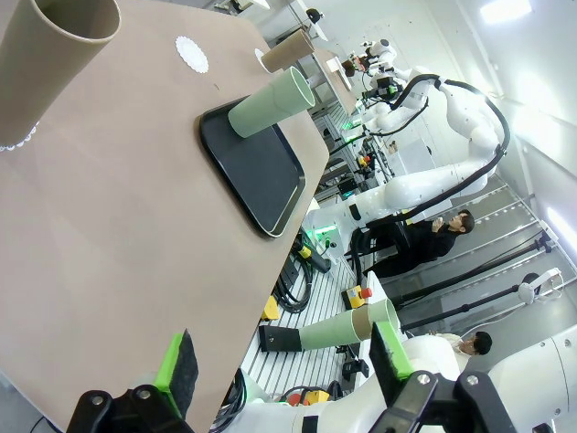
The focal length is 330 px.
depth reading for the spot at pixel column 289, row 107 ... 57 cm.
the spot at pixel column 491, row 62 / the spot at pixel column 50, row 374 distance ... 483 cm.
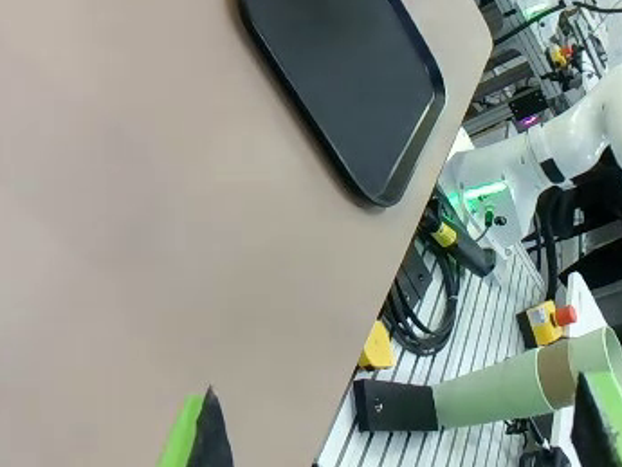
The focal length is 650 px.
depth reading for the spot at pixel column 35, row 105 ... 34 cm.
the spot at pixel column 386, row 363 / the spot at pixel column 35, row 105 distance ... 53 cm.
